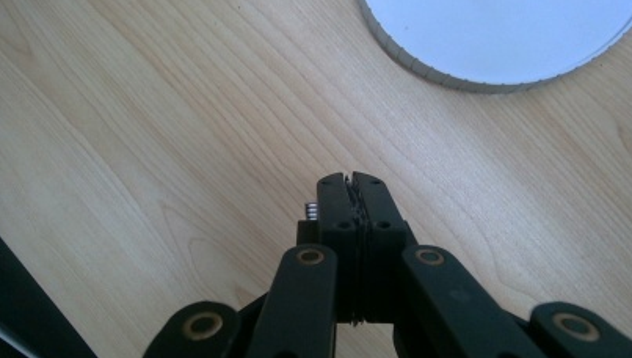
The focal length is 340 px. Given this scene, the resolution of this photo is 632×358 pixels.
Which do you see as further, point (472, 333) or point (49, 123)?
point (49, 123)

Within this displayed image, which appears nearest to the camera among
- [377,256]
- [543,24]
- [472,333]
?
[472,333]

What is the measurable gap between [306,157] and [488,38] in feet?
0.408

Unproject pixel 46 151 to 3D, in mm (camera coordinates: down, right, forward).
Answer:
(-19, -182, 230)

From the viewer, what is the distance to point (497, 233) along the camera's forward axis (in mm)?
199

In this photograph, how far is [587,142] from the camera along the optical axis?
196 mm

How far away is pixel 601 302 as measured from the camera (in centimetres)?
19.2

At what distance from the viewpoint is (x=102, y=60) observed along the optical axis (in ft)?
0.748

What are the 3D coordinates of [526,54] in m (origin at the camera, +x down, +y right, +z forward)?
(-0.070, 0.118, 0.189)

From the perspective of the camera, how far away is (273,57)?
21.6cm

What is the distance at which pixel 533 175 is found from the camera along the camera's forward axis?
0.198m

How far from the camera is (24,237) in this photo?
230 millimetres

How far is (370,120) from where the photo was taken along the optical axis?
0.209m

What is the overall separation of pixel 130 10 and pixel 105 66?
0.135ft

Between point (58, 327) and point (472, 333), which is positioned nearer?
point (472, 333)

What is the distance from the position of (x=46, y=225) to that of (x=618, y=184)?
0.358 m

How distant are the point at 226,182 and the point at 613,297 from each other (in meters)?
0.238

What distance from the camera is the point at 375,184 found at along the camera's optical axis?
0.116m

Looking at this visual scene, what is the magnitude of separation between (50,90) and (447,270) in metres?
0.275

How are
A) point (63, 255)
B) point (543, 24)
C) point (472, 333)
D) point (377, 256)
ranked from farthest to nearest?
point (63, 255) > point (543, 24) > point (377, 256) > point (472, 333)

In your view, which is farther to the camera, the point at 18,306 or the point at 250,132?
the point at 18,306

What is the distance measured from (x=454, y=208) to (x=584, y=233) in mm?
75

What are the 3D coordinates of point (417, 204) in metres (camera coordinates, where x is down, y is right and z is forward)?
(0.016, 0.061, 0.204)
